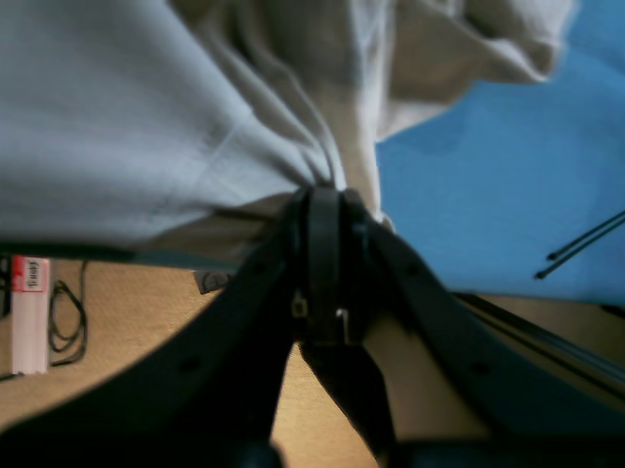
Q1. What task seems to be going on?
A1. Picking up or handling cloth

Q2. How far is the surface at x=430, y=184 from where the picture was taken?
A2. 19.7 cm

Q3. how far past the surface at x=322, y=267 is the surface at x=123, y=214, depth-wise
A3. 3.9 cm

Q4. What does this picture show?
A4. A dark gripper pinches a bunched piece of light grey and beige fabric above a blue surface, with a tan floor and some cables below.

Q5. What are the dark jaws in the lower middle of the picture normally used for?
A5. Gripping and holding things

